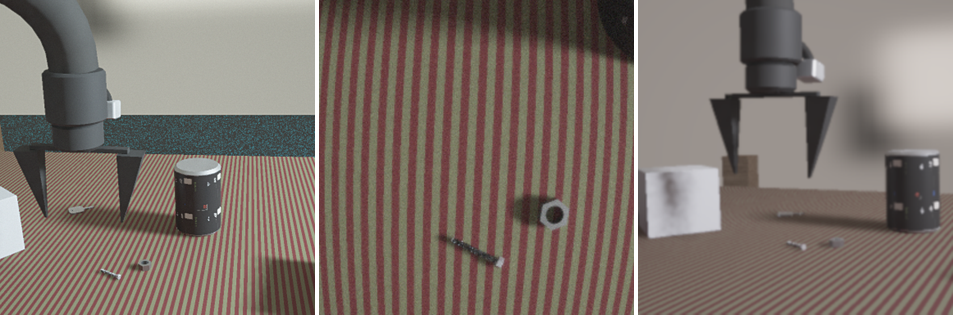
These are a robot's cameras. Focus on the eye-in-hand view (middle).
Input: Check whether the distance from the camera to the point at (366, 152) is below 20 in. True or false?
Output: True
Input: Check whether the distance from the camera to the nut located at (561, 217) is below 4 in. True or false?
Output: False
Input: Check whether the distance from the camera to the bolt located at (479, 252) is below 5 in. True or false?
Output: False
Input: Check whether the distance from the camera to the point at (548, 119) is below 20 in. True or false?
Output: True
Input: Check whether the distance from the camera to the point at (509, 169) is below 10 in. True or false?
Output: True
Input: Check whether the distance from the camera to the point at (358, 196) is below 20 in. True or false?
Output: True
